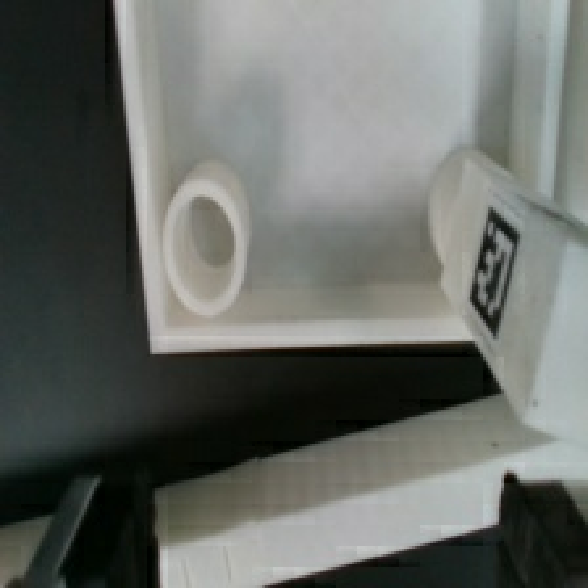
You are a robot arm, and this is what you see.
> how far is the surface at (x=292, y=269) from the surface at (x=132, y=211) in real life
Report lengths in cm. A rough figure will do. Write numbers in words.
eight centimetres
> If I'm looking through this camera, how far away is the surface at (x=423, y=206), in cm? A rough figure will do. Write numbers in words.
twenty centimetres
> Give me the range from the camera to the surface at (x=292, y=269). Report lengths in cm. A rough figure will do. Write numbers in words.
twenty centimetres
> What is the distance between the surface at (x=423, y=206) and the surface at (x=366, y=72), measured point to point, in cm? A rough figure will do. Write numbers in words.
five centimetres
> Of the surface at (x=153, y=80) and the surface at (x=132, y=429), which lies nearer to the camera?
the surface at (x=153, y=80)
